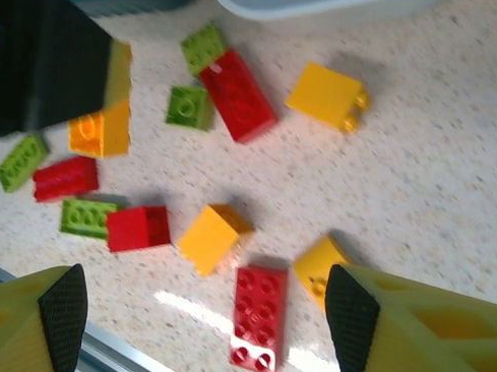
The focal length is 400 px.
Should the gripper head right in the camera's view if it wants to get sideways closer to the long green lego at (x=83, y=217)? No.
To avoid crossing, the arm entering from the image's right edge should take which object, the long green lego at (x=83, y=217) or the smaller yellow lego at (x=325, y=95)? The smaller yellow lego.
